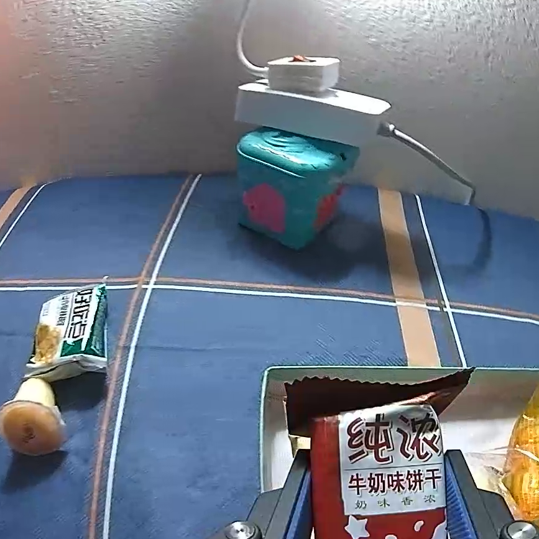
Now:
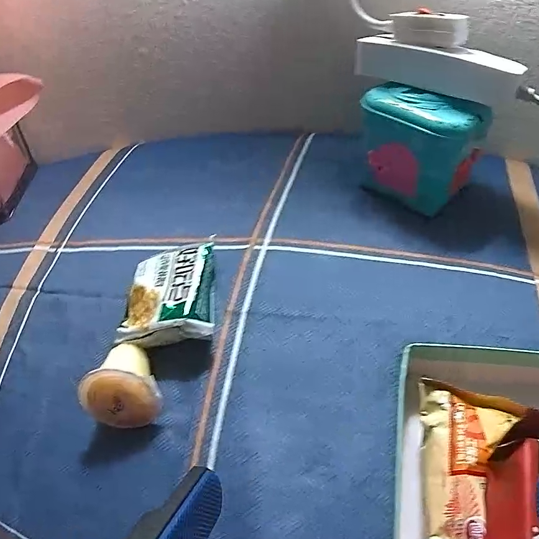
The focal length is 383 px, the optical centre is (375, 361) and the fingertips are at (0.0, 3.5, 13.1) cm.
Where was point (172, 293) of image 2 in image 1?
[71, 331]
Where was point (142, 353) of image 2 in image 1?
[48, 386]
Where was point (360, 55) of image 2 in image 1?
[239, 101]
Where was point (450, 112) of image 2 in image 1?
[314, 153]
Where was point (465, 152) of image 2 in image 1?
[329, 189]
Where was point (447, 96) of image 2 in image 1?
[314, 137]
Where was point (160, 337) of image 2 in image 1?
[62, 372]
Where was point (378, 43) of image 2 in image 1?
[254, 90]
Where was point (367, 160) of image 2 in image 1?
[242, 201]
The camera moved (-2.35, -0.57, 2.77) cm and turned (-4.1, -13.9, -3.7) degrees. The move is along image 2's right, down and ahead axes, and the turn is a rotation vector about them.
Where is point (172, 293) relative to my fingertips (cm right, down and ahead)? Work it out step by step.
In image 1: (71, 331)
Lens distortion: too large to triangulate
Estimated depth ~ 19.2 cm
Right of the camera ~ -11.5 cm
Down from the camera ~ -3.9 cm
From the fingertips = (right, down, depth) - fingertips = (-11.5, -3.9, 19.2) - (0.0, 3.5, 13.1) = (-11.5, -7.4, 6.1) cm
Between the fingers? no
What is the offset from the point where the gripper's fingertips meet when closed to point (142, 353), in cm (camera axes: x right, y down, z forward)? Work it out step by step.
In image 1: (48, 386)
Lens distortion: too large to triangulate
Estimated depth ~ 19.0 cm
Right of the camera ~ -13.3 cm
Down from the camera ~ -0.5 cm
From the fingertips = (right, down, depth) - fingertips = (-13.3, -0.5, 19.0) - (0.0, 3.5, 13.1) = (-13.3, -4.0, 5.9) cm
Between the fingers? no
